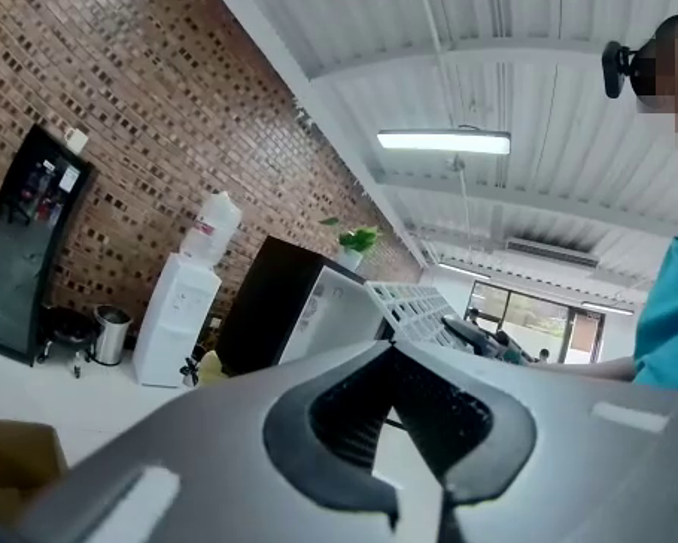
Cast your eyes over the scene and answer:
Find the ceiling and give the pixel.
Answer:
(508,9)

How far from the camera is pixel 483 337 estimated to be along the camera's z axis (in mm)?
344

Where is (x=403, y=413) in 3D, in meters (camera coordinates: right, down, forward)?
(0.027, 0.069, 0.097)

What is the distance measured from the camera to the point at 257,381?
0.08 meters

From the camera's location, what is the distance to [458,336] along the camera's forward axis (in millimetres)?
355

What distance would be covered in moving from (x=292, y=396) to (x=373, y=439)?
0.05m

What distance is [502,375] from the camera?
0.07 m

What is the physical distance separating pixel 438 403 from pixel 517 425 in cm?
3.3

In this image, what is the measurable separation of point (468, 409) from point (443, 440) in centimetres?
2.5

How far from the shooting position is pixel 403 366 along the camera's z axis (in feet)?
0.31

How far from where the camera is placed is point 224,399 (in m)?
0.07

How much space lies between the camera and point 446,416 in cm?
7.0

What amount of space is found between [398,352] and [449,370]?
0.03 metres

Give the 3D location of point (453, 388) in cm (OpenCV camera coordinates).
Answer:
(3.7, 4.1, 6.6)

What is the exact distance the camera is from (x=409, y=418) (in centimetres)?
9.3
